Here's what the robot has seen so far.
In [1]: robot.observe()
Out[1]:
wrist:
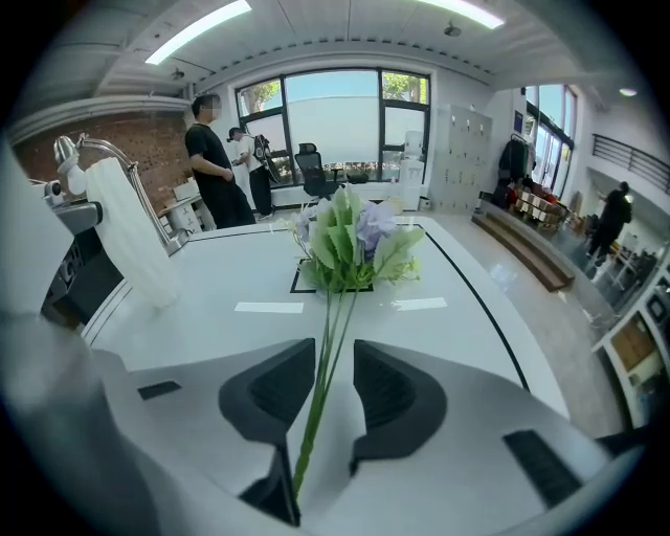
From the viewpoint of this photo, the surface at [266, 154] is 2.02 m away.
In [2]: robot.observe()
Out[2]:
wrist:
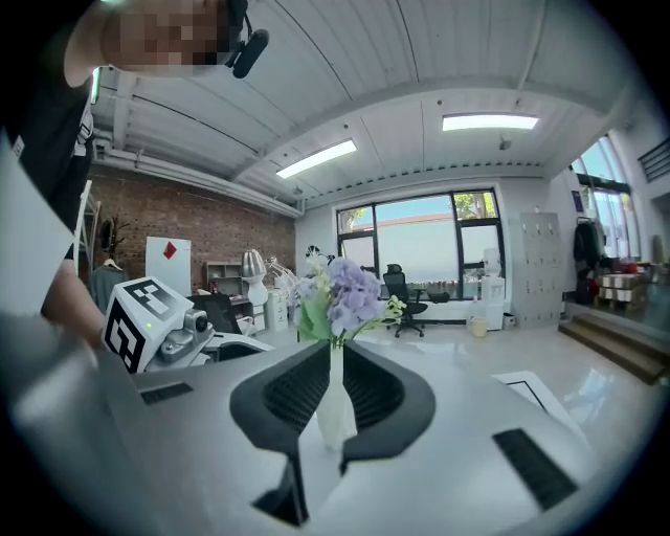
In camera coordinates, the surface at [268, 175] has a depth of 2.51 m.
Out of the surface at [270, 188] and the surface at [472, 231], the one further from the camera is the surface at [270, 188].
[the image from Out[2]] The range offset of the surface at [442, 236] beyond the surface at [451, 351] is 1.17 m.
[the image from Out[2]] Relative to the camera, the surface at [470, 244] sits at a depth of 2.46 m.
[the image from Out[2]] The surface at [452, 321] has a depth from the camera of 2.34 m.
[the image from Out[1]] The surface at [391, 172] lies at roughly 2.71 m from the camera.
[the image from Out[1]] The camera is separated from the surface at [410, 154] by 1.99 m.
